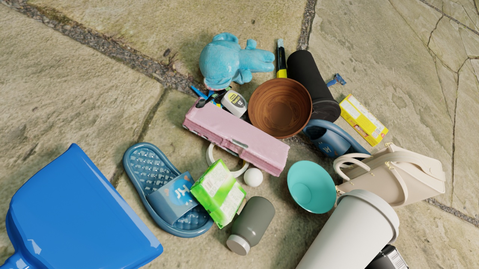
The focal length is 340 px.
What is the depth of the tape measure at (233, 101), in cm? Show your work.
Edge pixels: (224, 94), (245, 111)
Physical size across the line of sight: about 6.4 cm
Size in the image = sqrt((245 - 224)^2 + (111 - 94)^2) = 27 px
Distance from the camera = focal length * physical size / size in the image = 340 * 6.4 / 27 = 80.6 cm
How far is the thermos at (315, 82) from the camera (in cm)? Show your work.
Edge pixels: (294, 51), (333, 122)
Physical size across the line of sight: about 21.0 cm
Size in the image = sqrt((333 - 294)^2 + (122 - 51)^2) = 81 px
Distance from the camera = focal length * physical size / size in the image = 340 * 21.0 / 81 = 88.1 cm
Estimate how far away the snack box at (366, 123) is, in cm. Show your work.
Edge pixels: (341, 101), (382, 139)
Physical size across the line of sight: about 15.7 cm
Size in the image = sqrt((382 - 341)^2 + (139 - 101)^2) = 56 px
Distance from the camera = focal length * physical size / size in the image = 340 * 15.7 / 56 = 95.3 cm
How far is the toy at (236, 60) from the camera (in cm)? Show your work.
Edge pixels: (199, 59), (275, 59)
Physical size across the line of sight: about 18.3 cm
Size in the image = 275 - 199 = 76 px
Distance from the camera = focal length * physical size / size in the image = 340 * 18.3 / 76 = 81.9 cm
